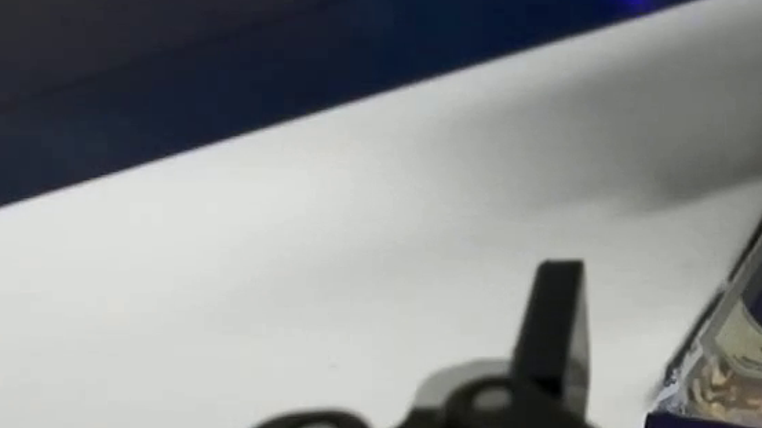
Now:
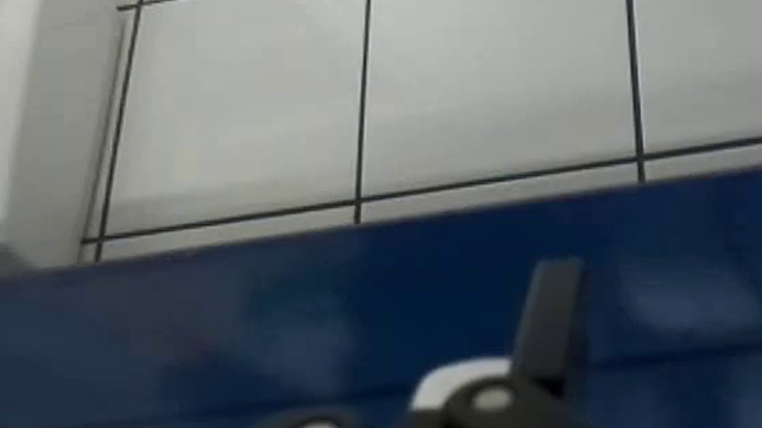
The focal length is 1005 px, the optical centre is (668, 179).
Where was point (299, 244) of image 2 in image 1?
out of view
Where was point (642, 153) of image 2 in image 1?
hidden
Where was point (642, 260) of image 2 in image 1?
out of view
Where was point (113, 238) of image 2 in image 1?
hidden
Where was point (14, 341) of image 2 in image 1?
out of view
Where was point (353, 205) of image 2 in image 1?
hidden
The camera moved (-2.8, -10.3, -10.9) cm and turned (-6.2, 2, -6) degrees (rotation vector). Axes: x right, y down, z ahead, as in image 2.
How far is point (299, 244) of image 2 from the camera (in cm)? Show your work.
Match in image 1: out of view, so can't triangulate
Depth ≈ 30.1 cm
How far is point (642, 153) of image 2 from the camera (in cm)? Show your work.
Match in image 1: hidden, so can't triangulate
Depth ≈ 67.6 cm
